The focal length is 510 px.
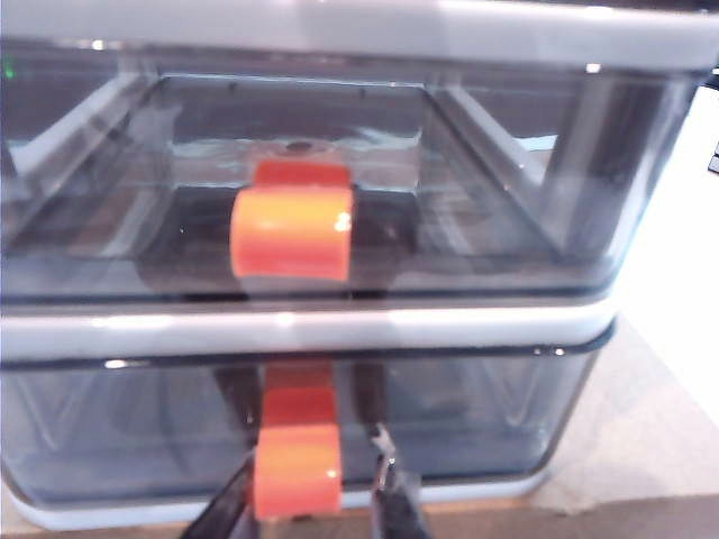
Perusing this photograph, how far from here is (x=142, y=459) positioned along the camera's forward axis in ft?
0.398

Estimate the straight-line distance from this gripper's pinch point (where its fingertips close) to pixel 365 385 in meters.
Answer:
0.026

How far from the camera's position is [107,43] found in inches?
3.13

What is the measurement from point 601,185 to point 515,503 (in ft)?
0.284

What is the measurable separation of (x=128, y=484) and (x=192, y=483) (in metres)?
0.015

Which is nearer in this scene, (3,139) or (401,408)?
(3,139)

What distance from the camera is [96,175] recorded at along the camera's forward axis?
9.6 centimetres

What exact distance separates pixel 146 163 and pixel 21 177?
0.077 feet

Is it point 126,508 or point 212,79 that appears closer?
point 212,79

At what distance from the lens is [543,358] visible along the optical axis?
4.61 inches

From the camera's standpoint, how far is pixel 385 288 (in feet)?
0.351

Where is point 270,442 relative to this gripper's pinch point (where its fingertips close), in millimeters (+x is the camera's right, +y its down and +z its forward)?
(-10, -4, 7)

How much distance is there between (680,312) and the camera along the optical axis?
1.207 feet

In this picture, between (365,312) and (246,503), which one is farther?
(365,312)

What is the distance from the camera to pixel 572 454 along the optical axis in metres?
0.146

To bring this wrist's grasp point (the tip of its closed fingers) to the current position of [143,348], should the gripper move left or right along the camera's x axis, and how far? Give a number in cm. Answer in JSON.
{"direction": "left", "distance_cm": 3.7}

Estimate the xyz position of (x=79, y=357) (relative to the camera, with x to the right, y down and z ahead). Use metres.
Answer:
(-0.059, 0.018, 0.104)

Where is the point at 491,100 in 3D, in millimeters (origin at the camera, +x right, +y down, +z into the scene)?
(22, -31, 93)

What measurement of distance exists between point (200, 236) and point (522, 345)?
0.238ft

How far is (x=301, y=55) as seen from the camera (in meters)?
0.082

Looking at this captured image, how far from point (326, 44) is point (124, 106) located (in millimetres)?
38

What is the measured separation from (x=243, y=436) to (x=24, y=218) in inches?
2.52

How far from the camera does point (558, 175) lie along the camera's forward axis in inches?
4.11

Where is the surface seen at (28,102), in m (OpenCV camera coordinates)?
(-0.058, -0.029, 0.088)
